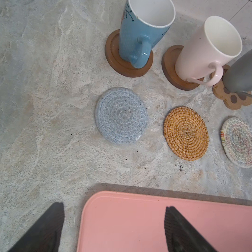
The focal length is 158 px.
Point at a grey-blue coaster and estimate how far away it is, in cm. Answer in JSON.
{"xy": [121, 116], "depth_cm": 30.3}
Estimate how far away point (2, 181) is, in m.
0.233
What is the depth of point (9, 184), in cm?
23.5
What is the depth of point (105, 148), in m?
0.285
